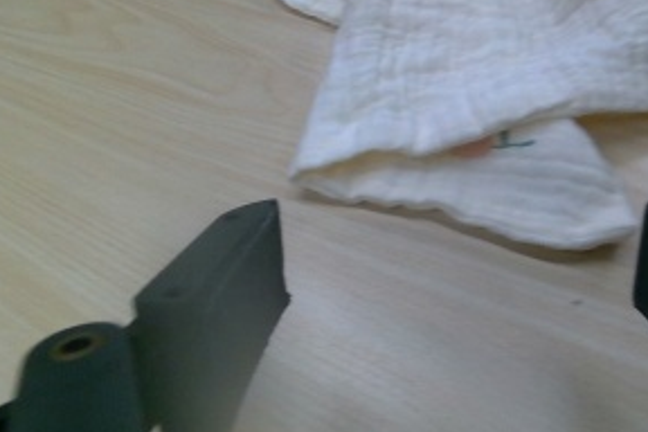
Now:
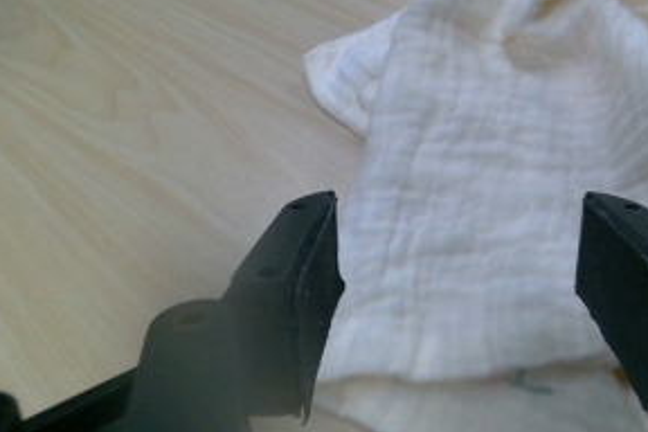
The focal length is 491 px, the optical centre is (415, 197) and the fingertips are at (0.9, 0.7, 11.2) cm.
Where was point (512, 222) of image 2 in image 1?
[478, 48]
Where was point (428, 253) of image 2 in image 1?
[413, 70]
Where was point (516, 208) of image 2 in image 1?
[480, 39]
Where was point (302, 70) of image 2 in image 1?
out of view
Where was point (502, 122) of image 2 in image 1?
out of view
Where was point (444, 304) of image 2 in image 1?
[433, 105]
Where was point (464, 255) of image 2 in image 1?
[443, 72]
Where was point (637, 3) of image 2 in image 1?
out of view
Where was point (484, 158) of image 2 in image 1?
[449, 8]
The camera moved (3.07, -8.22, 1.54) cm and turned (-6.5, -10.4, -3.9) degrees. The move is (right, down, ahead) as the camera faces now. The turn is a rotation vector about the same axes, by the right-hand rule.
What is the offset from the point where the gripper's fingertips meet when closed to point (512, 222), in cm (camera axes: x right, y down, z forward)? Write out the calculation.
In image 1: (478, 48)
Lens distortion: small
Without the rotation = (478, 48) rotated by (6.5, 10.4, 3.9) degrees = (590, -15)
Shift in y = -15 - 222 = -237 px
Pixels from centre = -15 - 197 = -212 px
Depth = (focal length * move down - pixels from centre * move ahead) / shift = (491 * (-8.22) - (-212) * 1.54) / (-237) = (-4036.02 - (-326.48)) / (-237) = -3709.54 / (-237) = 15.7 cm
Right of the camera = (x - centre x) * depth / focal length = (512 - 415) * 15.7 / 491 = 3.1 cm
Down from the camera = (y - centre y) * depth / focal length = (222 - 197) * 15.7 / 491 = 0.8 cm
Offset = (right, down, depth) - fingertips = (3.1, 0.8, 15.7) - (0.9, 0.7, 11.2) = (2.2, 0.1, 4.5) cm
Is that point where the fingertips would close? no
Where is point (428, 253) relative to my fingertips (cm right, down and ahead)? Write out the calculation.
In image 1: (413, 70)
Lens distortion: small
Without the rotation = (413, 70) rotated by (6.5, 10.4, 3.9) degrees = (516, 9)
Shift in y = 9 - 253 = -244 px
Pixels from centre = 9 - 197 = -188 px
Depth = (focal length * move down - pixels from centre * move ahead) / shift = (491 * (-8.22) - (-188) * 1.54) / (-244) = (-4036.02 - (-289.52)) / (-244) = -3746.5 / (-244) = 15.4 cm
Right of the camera = (x - centre x) * depth / focal length = (428 - 415) * 15.4 / 491 = 0.4 cm
Down from the camera = (y - centre y) * depth / focal length = (253 - 197) * 15.4 / 491 = 1.8 cm
Offset = (right, down, depth) - fingertips = (0.4, 1.8, 15.4) - (0.9, 0.7, 11.2) = (-0.5, 1.1, 4.2) cm
Is that point where the fingertips would close? no
